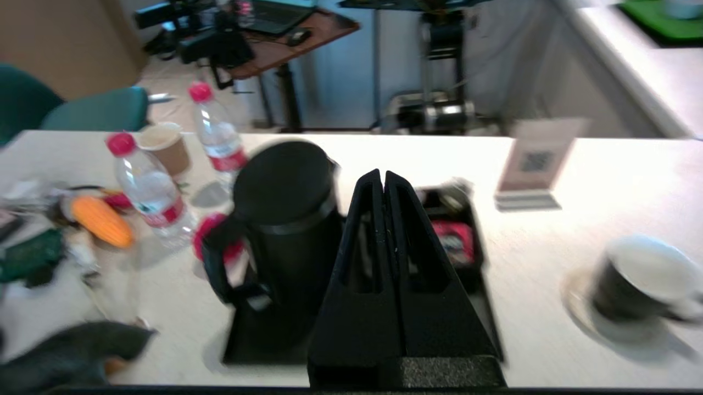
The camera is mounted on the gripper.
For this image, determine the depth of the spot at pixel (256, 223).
37.1 cm.
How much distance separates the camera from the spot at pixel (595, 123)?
104.3 cm.
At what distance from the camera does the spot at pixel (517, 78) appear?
160.3 cm.
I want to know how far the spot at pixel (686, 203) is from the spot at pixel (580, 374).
37.4 cm.
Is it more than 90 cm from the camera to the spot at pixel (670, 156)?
Nope.
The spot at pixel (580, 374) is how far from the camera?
43.2 cm.
